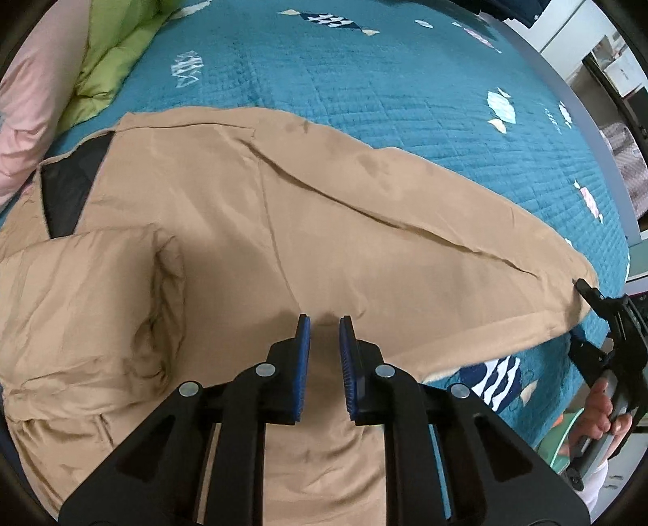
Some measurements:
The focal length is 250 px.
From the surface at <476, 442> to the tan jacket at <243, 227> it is 6.0 inches.
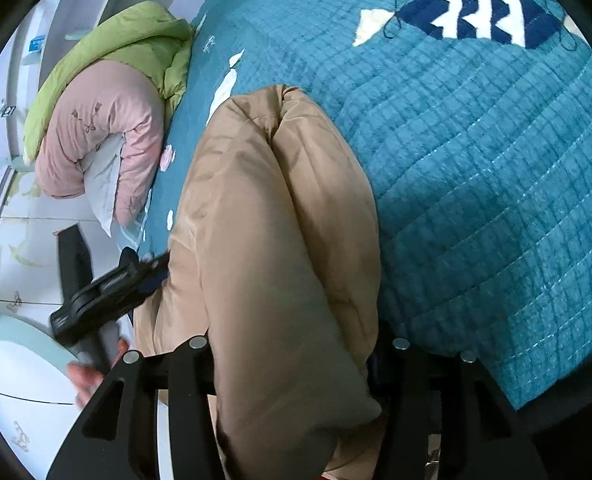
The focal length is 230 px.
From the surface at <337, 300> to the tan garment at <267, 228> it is 1.5 inches.
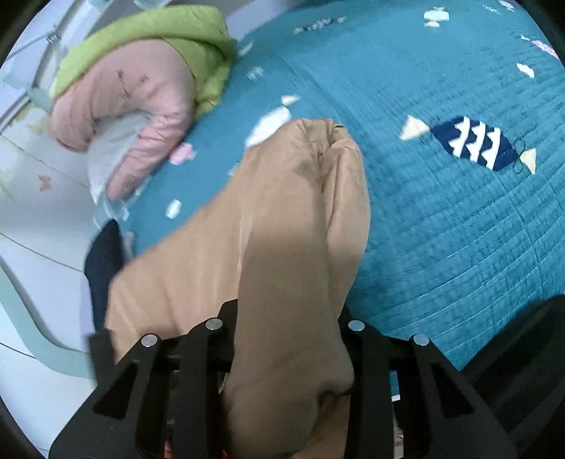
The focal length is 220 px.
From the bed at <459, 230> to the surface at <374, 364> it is 6.2 inches.
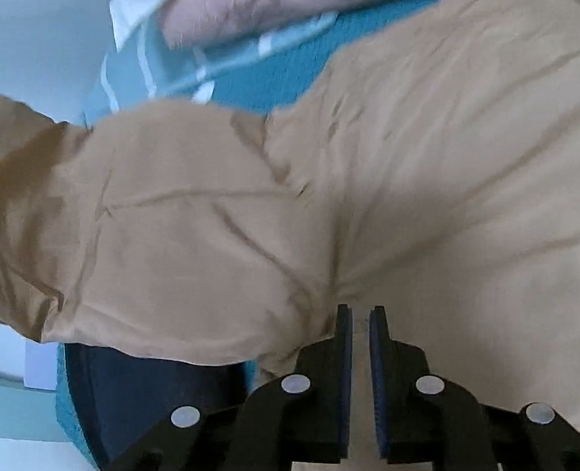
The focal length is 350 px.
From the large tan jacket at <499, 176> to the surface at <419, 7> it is 7.3 inches.
